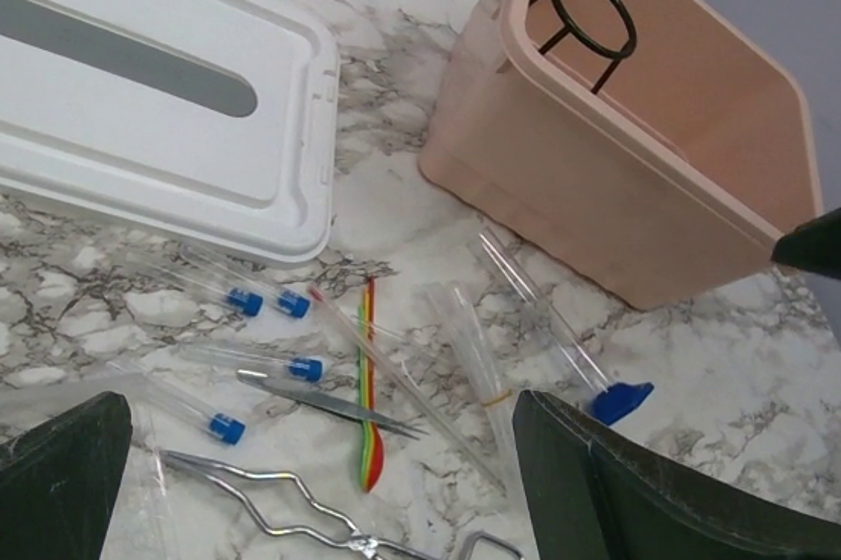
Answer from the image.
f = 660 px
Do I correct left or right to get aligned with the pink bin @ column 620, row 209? right
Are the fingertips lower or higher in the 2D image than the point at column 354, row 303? lower
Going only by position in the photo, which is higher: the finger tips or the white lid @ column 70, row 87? the white lid @ column 70, row 87
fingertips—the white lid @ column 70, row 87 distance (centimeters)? ~32.0 centimeters
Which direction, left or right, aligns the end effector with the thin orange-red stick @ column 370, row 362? right
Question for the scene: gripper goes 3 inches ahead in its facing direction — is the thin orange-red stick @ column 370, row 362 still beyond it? yes
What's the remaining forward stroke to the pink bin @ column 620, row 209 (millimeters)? ~261 millimeters
